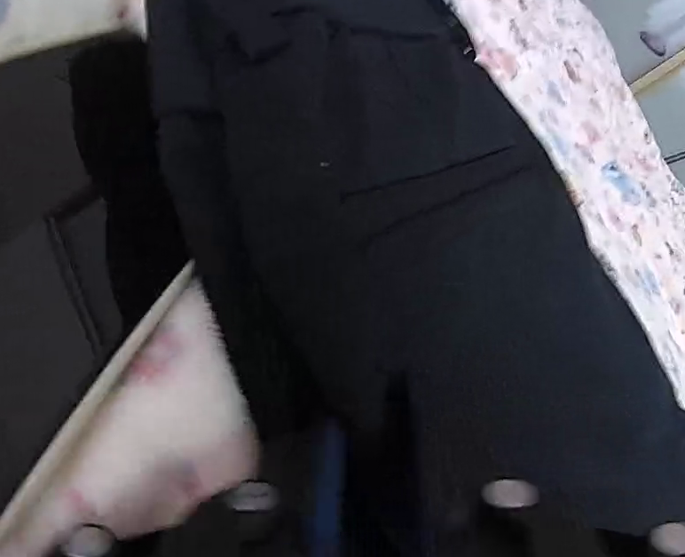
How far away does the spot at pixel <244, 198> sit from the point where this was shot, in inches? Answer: 5.1 inches
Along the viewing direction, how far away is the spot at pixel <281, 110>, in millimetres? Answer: 138 millimetres
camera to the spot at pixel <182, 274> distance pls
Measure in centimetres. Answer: 12.1 centimetres
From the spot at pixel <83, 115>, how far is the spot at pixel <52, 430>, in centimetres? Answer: 7.5 centimetres
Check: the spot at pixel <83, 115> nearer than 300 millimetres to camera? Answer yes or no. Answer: Yes
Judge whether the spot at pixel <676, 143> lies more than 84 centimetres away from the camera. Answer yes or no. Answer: Yes
